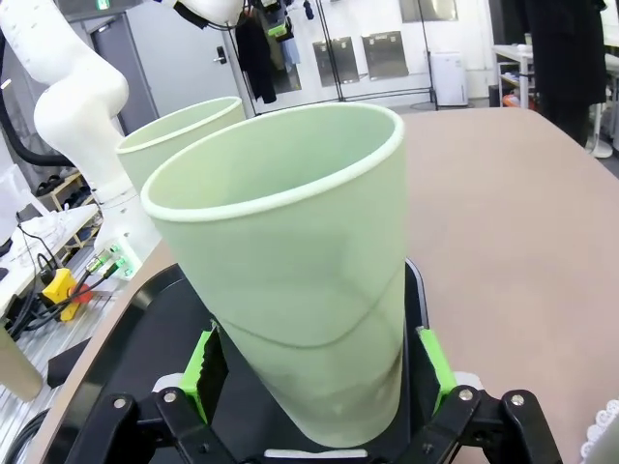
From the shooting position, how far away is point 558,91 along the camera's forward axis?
137.9 cm

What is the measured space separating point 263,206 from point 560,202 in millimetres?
357

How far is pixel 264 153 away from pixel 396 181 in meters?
0.075

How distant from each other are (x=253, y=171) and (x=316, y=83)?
379.2cm

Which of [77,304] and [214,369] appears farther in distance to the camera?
[77,304]

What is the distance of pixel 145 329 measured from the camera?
0.931ft

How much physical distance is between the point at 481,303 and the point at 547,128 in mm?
418

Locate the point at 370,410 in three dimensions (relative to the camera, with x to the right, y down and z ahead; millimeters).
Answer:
(26, 78, 147)

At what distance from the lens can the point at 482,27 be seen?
2.983 meters

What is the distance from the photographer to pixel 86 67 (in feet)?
1.509

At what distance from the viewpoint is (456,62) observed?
3015 mm

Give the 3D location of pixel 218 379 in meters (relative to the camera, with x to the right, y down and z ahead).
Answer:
(-0.037, 0.053, 0.125)

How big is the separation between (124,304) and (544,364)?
371 millimetres

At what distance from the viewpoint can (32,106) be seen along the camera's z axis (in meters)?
2.094

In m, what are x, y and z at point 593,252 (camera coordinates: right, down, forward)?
(0.243, 0.010, 0.239)

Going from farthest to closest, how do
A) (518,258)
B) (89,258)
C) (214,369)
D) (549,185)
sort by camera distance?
(89,258), (549,185), (518,258), (214,369)

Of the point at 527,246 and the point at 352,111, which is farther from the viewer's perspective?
the point at 527,246

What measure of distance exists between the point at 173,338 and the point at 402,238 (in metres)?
0.231

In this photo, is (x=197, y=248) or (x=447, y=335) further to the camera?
(x=447, y=335)

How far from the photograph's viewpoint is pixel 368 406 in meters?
0.144

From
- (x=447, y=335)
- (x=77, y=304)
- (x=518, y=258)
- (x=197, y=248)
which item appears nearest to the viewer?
(x=197, y=248)

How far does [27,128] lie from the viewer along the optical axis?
2084 mm

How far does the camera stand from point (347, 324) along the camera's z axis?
104mm
